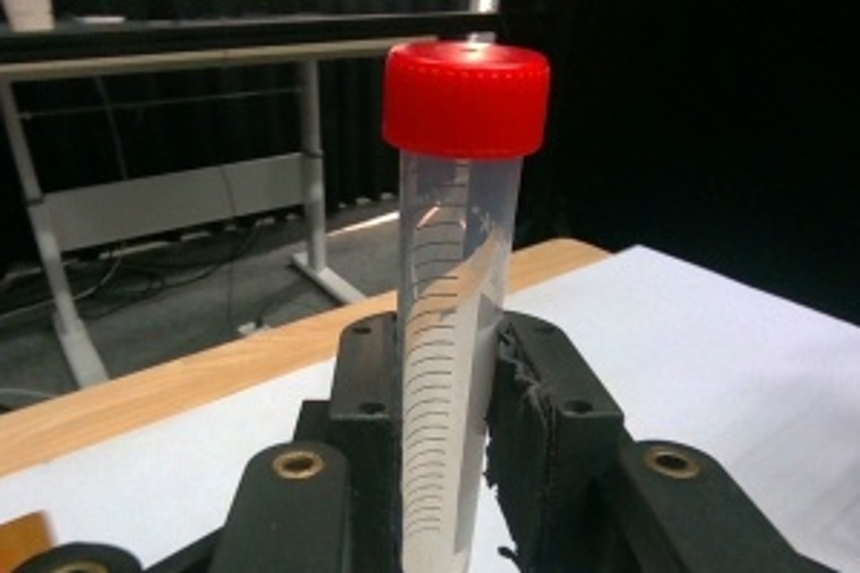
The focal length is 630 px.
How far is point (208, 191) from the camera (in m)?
1.770
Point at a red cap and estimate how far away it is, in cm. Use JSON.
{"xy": [467, 90], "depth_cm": 6.6}
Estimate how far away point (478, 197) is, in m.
0.073
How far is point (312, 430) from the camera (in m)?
0.085
